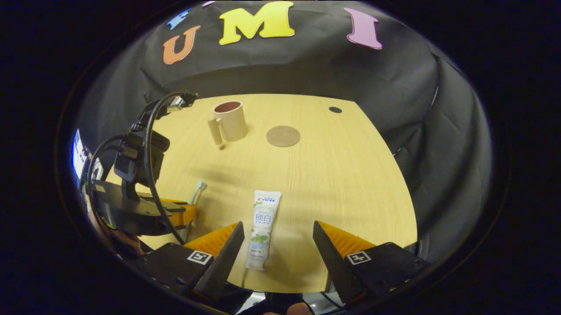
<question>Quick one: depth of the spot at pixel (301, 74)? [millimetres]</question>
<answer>516 millimetres</answer>
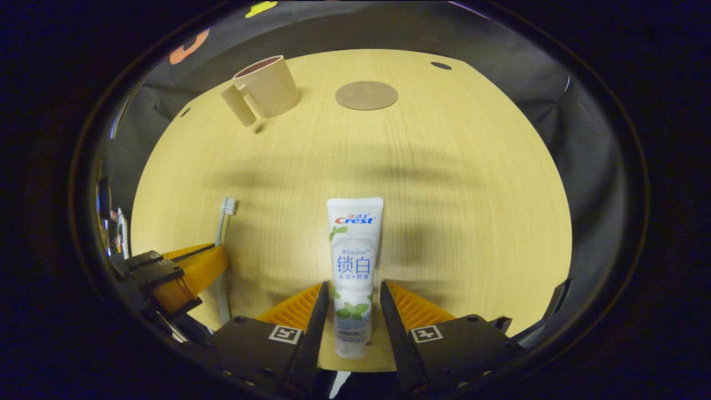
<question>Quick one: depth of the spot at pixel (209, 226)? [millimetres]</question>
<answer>167 millimetres</answer>
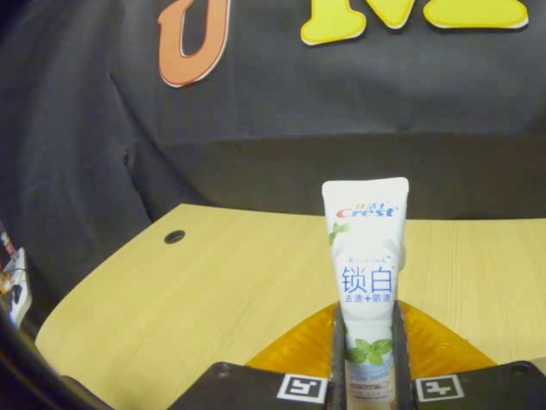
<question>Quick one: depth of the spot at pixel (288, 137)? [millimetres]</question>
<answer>497 millimetres</answer>
